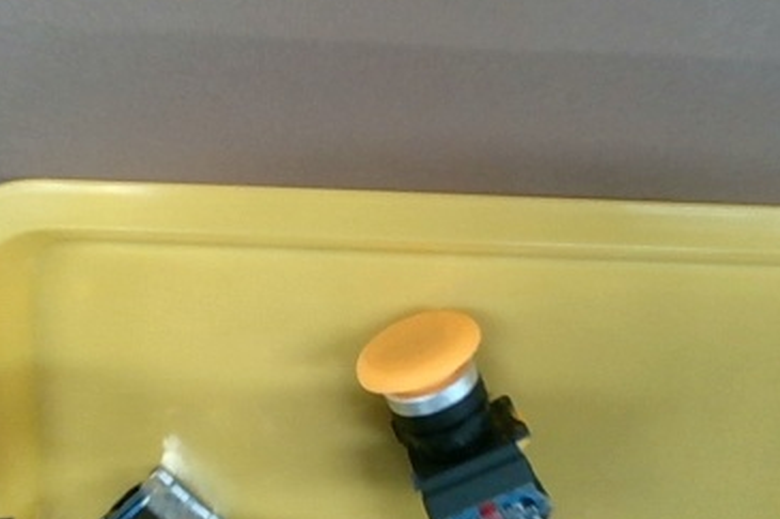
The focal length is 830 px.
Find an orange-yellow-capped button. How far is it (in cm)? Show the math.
Position in the image: (419, 353)
Opposite edges: (361, 384), (478, 325)
Size in pixels = √((478 - 361)² + (384 - 325)²) = 131 px
True size ≈ 4.0 cm
Distance from the camera = focal length × true size / size in pixels = 830 × 4.0 / 131 = 25.3 cm
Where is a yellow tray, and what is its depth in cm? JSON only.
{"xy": [757, 396], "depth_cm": 27.6}
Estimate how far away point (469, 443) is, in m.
0.248
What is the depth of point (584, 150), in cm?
25.8
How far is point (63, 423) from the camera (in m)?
0.269
